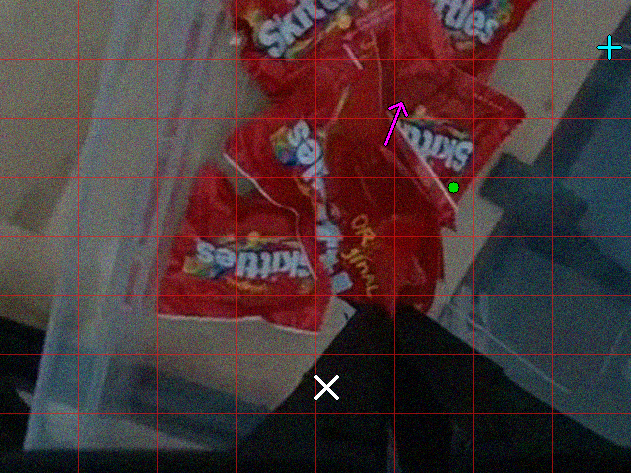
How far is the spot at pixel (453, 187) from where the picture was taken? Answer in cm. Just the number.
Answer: 26.4
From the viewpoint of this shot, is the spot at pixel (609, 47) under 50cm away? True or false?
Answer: True.
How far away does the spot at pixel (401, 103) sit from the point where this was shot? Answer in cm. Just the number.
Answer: 23.9
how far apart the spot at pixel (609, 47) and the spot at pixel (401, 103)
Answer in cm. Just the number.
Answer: 12.2
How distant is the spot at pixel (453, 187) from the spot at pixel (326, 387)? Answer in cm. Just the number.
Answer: 20.8
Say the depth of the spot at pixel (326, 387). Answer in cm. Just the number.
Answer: 7.0
